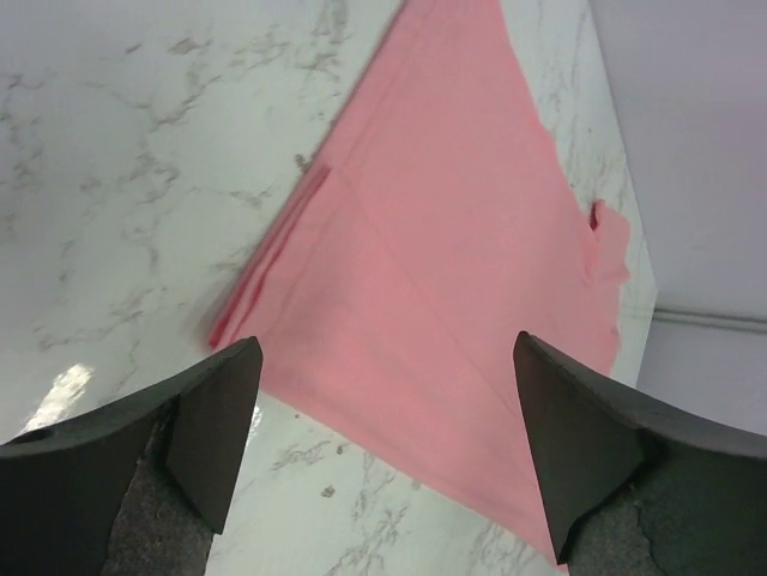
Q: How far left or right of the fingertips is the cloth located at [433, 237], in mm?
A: 32 millimetres to the right
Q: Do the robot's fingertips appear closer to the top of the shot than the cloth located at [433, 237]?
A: no
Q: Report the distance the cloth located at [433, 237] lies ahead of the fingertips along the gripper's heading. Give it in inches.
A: 6.3 inches
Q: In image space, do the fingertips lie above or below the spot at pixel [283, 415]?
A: above
